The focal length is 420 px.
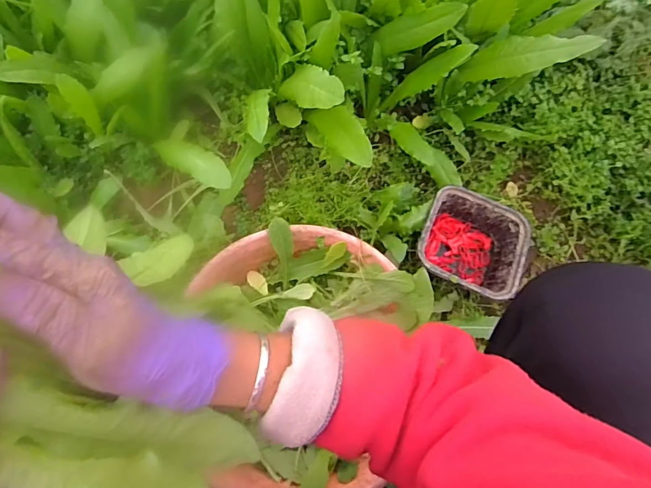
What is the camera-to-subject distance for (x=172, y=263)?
0.382 meters

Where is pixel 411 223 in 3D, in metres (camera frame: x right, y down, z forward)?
(0.145, -0.040, 0.741)

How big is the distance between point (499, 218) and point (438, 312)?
0.198 metres

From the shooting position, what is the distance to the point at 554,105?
799 millimetres

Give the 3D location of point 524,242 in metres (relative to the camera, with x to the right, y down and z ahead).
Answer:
(0.331, -0.008, 0.736)

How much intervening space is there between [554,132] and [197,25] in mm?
661

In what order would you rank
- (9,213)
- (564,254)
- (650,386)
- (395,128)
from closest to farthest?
(9,213) < (650,386) < (395,128) < (564,254)

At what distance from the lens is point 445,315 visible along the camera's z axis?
2.577 ft

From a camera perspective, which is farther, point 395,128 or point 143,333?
point 395,128

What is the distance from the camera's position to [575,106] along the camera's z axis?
80.0cm

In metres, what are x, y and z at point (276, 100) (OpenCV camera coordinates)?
(-0.090, -0.262, 0.737)

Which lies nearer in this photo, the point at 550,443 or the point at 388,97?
the point at 550,443

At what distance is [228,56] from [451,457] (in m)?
0.700

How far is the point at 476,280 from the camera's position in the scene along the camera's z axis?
78.0 centimetres

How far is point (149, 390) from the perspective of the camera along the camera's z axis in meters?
0.232

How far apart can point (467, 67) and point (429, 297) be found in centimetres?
40.7

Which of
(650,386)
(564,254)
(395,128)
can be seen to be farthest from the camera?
(564,254)

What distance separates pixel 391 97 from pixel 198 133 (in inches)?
14.54

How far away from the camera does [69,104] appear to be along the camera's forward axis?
62.7 cm

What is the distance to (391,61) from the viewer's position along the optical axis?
28.04 inches

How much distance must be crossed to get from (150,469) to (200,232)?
1.774 feet

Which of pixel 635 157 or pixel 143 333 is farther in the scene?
pixel 635 157

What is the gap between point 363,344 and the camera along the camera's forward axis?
1.000ft
